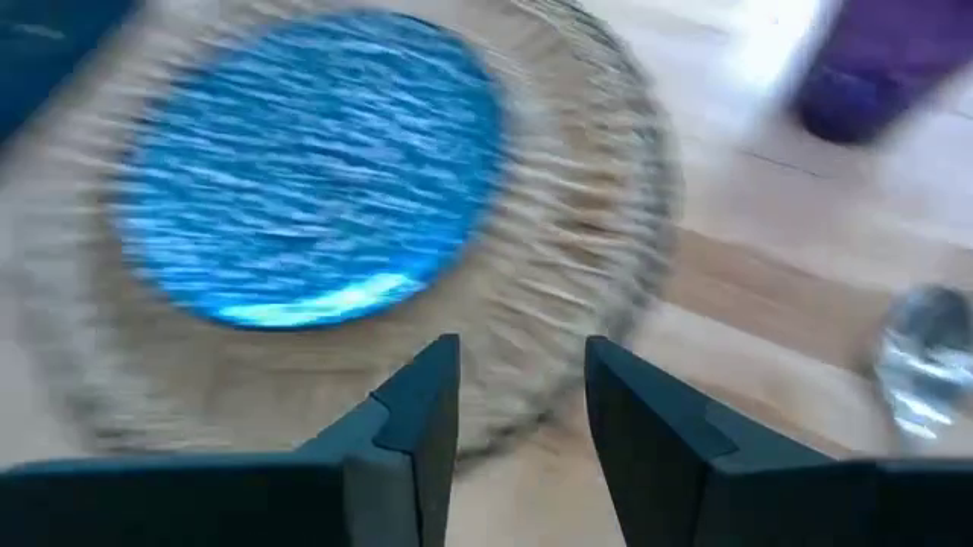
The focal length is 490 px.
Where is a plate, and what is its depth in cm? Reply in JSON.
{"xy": [309, 180], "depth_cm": 27.5}
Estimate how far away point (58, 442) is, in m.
0.247
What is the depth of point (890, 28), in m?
0.254
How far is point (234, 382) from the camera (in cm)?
24.7
